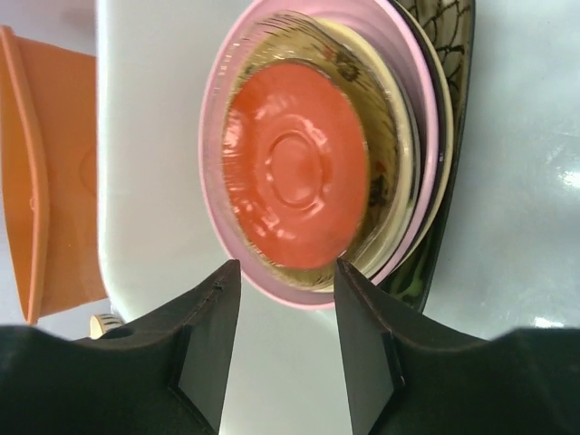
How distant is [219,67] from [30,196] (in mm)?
568

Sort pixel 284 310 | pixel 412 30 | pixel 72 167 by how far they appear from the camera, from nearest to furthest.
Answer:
pixel 412 30
pixel 284 310
pixel 72 167

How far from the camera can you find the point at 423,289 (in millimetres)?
203

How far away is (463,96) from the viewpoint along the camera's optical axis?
17.4 centimetres

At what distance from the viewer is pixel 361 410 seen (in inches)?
3.70

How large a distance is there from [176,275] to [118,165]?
0.115m

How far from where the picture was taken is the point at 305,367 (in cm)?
26.7

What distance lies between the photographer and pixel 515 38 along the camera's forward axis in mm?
179

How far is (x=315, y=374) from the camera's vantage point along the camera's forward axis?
0.263 meters

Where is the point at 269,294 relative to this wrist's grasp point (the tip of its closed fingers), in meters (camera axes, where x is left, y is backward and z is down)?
(0.013, -0.100, 0.032)

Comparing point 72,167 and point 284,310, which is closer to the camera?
point 284,310

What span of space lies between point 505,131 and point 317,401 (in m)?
0.204

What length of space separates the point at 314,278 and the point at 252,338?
0.332ft

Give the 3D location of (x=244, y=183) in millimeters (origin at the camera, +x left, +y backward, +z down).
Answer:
(31, -238, -25)

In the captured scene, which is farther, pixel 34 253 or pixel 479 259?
pixel 34 253

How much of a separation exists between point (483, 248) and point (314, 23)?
15.4 centimetres

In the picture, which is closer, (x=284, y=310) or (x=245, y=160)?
(x=245, y=160)

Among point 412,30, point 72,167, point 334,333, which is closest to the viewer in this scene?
point 412,30

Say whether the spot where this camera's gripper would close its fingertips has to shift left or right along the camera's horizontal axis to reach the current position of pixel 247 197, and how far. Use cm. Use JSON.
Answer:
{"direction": "left", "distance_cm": 2.7}

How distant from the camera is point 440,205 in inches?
7.36

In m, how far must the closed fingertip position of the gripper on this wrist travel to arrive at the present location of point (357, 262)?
0.054

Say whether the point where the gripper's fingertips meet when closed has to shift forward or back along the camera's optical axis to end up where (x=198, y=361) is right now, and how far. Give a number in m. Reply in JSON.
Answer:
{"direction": "back", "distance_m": 0.065}

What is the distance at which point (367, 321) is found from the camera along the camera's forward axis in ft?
0.282

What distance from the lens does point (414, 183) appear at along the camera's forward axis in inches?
6.40

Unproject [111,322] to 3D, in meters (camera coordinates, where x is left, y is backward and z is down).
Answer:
(0.351, -0.692, 0.197)

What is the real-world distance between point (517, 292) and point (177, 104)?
295 mm

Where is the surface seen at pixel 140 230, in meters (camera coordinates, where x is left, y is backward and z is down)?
(0.143, -0.339, 0.009)
